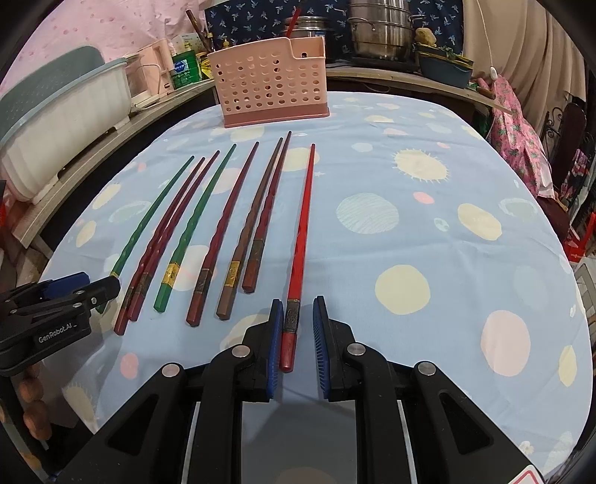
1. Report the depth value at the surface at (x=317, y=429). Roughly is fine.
Roughly 9 centimetres from the viewpoint.
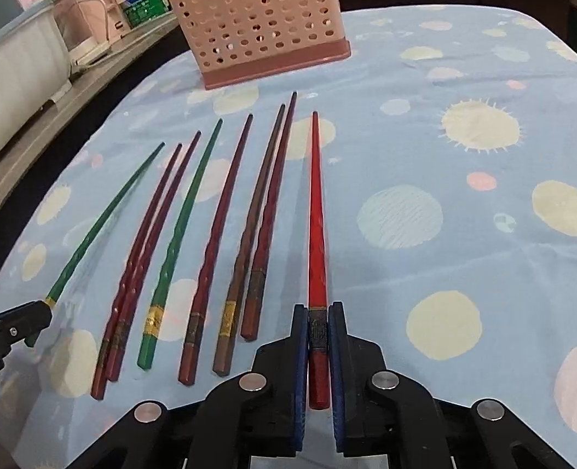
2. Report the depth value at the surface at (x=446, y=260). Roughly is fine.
Roughly 16 centimetres from the viewpoint.
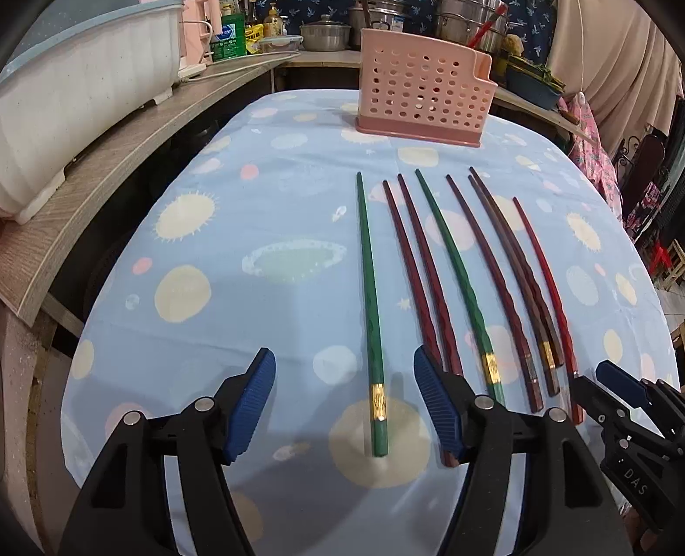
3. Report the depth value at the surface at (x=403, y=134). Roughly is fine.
Roughly 32 centimetres from the viewpoint.
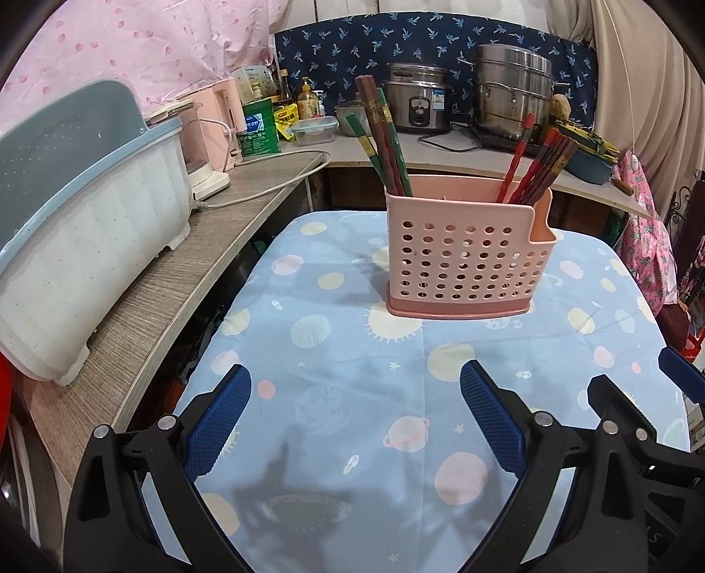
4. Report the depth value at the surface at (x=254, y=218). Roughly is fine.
Roughly 39 centimetres from the viewpoint.
